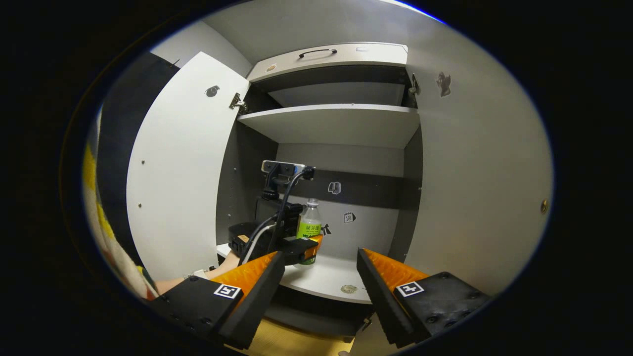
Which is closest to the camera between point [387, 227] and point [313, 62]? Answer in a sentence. Comparing how far point [387, 227] and point [313, 62] are from the camera, the nearer is point [313, 62].
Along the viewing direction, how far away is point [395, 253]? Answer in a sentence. From the lens, point [395, 253] is about 34.1 cm away.
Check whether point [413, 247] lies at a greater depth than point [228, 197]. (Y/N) N.
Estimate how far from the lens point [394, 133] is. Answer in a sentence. Measured from the camera, point [394, 133] is 36.1 cm away.
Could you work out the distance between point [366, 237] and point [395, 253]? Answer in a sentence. The distance separating point [366, 237] and point [395, 253] is roughly 13.2 cm.
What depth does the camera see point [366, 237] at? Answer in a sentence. The distance between the camera and point [366, 237] comes out to 46.1 cm.
